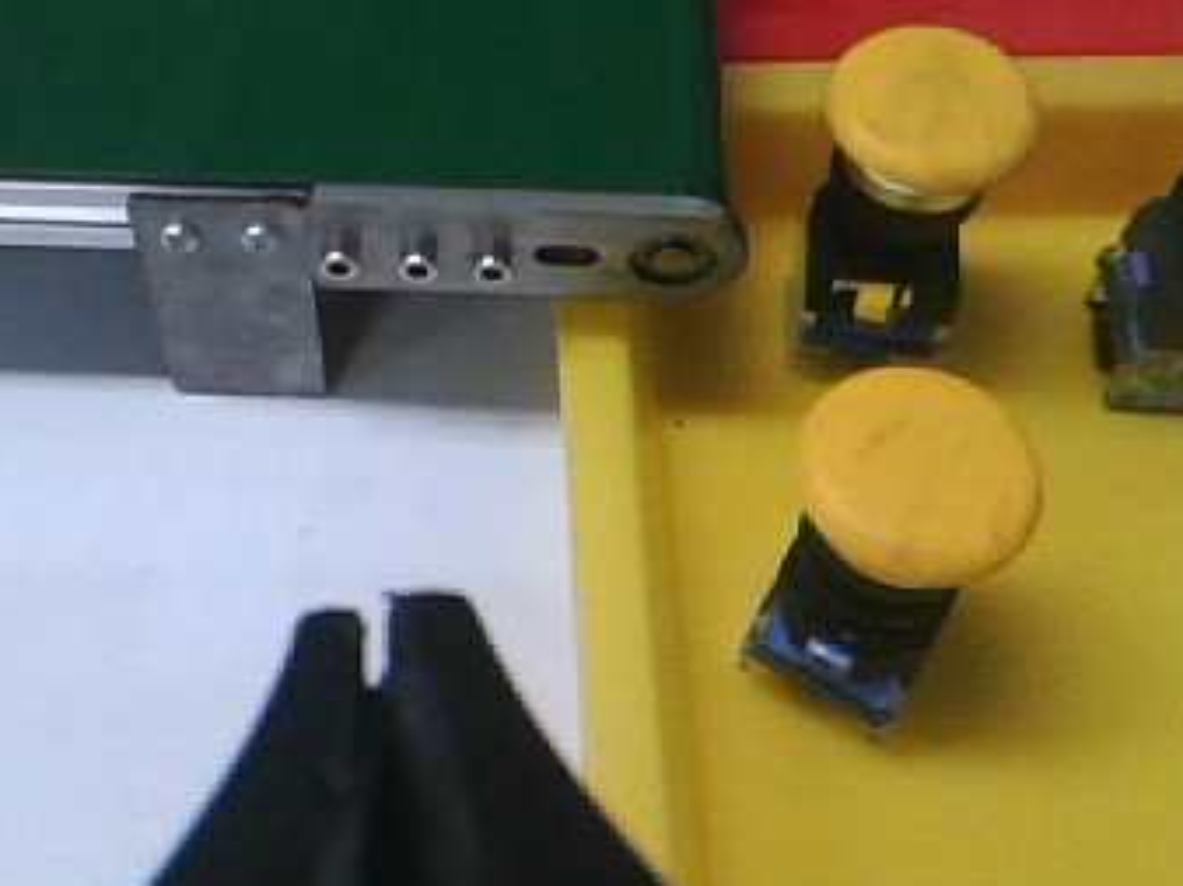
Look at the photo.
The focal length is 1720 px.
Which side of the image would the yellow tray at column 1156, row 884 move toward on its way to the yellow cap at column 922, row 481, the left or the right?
Left.
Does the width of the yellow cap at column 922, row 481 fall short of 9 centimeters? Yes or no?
Yes.
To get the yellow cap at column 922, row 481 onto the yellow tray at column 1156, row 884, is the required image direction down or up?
Down.
